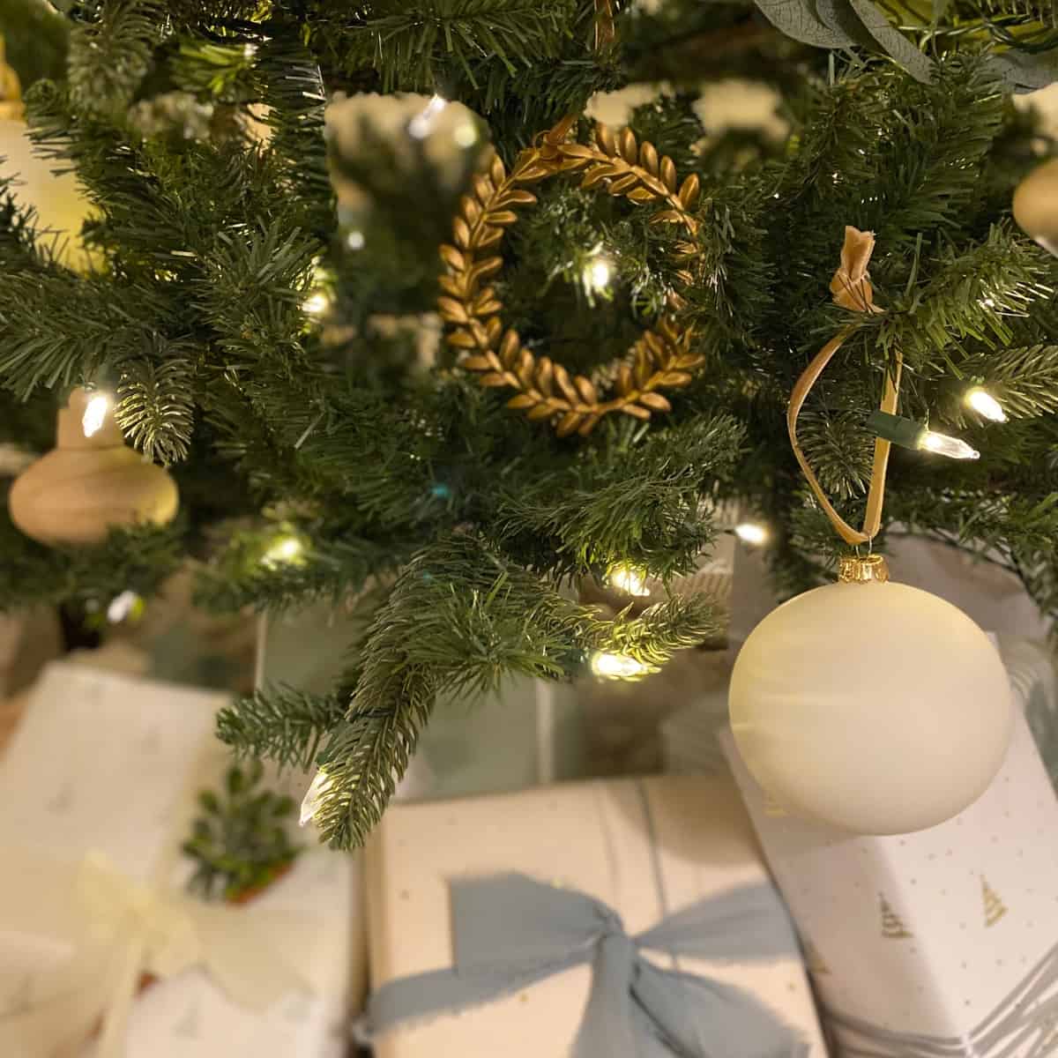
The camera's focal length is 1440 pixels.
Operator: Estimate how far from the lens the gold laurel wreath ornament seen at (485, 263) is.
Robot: From where the picture was taken, the gold laurel wreath ornament seen at (485, 263) is about 49.9 centimetres away.
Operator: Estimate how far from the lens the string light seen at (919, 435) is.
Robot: From where the picture was taken, the string light seen at (919, 435) is about 40.2 centimetres away.
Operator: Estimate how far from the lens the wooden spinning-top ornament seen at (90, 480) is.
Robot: From where the picture was taken, the wooden spinning-top ornament seen at (90, 480) is about 52.0 centimetres away.
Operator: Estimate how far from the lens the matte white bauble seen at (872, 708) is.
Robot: From where the picture was taken, the matte white bauble seen at (872, 708) is about 40.1 centimetres away.
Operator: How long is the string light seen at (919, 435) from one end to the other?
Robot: Judging from the image, the string light seen at (919, 435) is about 3.3 centimetres long.
